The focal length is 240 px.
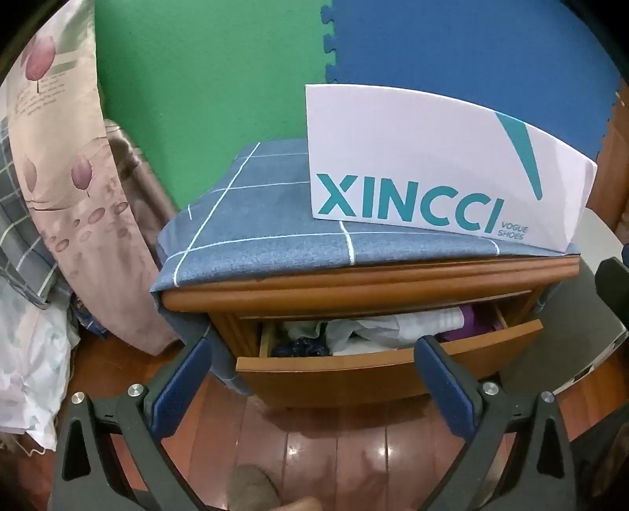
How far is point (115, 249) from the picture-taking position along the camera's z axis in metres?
0.430

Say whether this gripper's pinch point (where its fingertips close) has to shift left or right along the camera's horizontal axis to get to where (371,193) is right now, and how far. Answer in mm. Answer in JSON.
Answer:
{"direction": "right", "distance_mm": 46}

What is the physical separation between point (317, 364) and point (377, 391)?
0.105 meters

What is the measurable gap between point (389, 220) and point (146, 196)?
2.111 ft

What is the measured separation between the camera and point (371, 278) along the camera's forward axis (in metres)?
0.162

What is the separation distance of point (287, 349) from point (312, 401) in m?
0.075

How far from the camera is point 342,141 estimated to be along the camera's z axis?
15.8cm

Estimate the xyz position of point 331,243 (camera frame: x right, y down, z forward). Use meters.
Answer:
(0.012, -0.015, 0.161)

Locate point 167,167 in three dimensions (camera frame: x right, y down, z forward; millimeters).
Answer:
(-396, -271, 532)

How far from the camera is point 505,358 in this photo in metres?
0.237

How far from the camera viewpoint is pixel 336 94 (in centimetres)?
13.4

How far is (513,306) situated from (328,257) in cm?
32.4

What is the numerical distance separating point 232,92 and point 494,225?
1.819 feet

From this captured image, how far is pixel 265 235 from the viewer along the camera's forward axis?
0.606 ft

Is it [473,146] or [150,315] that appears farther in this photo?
[150,315]

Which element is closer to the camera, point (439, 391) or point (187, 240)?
point (439, 391)

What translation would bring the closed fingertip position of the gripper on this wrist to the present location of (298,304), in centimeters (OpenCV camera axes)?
(-1.0, -0.9, 3.7)

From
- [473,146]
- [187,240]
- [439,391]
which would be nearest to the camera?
[439,391]

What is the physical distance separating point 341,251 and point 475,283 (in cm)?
11.4

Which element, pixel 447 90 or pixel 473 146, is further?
pixel 447 90

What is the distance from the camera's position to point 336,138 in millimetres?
157

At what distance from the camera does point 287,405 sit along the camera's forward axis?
11.35 inches

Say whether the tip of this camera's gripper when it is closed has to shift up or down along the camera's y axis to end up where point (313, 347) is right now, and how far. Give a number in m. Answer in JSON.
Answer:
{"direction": "down", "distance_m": 0.065}

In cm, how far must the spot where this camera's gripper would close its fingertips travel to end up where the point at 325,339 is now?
19.1

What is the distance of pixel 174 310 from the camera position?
177 millimetres

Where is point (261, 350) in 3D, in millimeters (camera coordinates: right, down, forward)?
(-65, 104, 285)

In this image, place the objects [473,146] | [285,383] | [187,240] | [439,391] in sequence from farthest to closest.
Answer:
1. [285,383]
2. [187,240]
3. [473,146]
4. [439,391]
